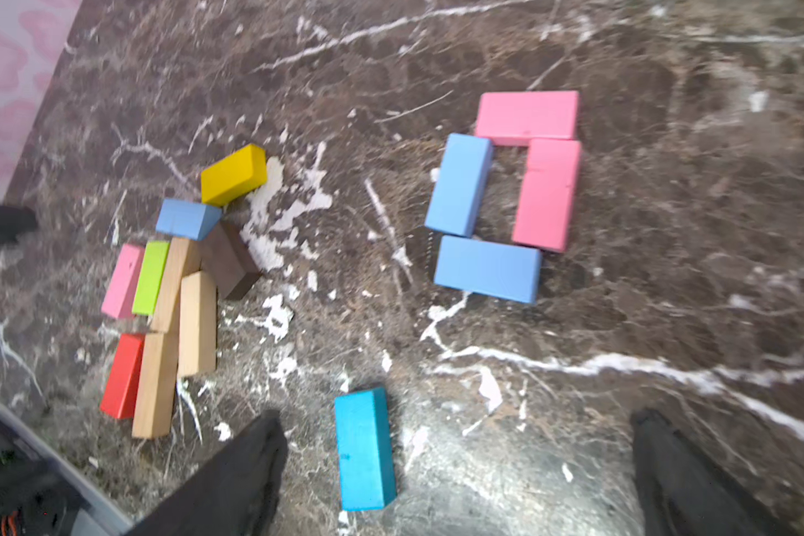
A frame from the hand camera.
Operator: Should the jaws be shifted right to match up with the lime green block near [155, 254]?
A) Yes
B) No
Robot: B
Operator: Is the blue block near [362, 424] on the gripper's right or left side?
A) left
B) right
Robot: A
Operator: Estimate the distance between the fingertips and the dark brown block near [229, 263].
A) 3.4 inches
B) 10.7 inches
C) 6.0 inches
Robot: B
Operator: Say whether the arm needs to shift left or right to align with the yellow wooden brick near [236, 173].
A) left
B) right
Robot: A
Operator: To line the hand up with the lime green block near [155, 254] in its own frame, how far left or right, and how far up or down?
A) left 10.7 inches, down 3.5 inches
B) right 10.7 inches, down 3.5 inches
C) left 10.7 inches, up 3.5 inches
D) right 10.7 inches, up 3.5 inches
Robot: A
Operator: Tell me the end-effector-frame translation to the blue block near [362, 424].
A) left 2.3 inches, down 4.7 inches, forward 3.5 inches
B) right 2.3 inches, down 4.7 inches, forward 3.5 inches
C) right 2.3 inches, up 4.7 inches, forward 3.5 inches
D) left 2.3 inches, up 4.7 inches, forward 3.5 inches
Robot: A
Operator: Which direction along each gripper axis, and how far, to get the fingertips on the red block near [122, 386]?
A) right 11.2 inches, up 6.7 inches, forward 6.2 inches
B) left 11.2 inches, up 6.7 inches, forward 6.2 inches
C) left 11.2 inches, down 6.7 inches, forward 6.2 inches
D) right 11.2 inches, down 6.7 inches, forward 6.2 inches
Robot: C
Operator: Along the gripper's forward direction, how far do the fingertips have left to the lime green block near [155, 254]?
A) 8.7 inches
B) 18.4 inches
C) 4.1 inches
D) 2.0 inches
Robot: A
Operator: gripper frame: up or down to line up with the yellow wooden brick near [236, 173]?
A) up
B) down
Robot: B
